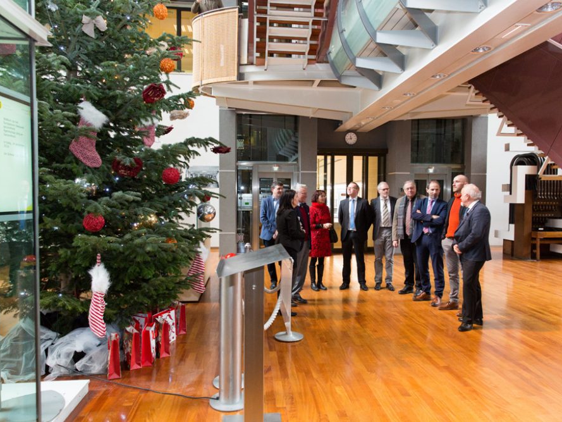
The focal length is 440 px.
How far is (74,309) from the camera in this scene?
3717 millimetres

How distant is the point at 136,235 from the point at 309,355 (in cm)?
194

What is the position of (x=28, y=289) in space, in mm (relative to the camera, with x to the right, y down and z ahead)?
(-1254, 390, 2211)

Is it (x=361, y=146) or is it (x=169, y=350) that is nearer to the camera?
(x=169, y=350)

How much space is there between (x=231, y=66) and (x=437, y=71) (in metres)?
3.39

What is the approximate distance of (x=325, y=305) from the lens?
5928 mm

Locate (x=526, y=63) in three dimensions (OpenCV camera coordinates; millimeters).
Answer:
(2586, -1552, 4556)

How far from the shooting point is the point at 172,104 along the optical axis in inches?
167

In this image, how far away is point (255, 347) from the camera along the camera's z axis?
230cm

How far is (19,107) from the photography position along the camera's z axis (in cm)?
213

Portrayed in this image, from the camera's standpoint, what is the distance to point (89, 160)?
358 cm

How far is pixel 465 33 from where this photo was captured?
4.00 meters

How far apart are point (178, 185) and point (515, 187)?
28.1ft

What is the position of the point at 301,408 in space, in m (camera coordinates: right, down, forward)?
(0.14, 1.39, 3.08)

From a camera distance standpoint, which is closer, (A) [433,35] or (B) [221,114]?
(A) [433,35]

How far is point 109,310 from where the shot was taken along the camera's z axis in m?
3.69

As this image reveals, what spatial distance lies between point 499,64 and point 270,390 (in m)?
4.20

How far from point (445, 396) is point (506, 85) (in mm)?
3419

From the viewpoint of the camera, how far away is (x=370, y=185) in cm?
1184

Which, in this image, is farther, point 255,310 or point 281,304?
point 281,304

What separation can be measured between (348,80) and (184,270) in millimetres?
3829

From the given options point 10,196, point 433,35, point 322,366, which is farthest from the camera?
point 433,35

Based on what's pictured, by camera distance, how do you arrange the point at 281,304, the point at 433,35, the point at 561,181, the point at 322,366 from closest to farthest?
1. the point at 281,304
2. the point at 322,366
3. the point at 433,35
4. the point at 561,181
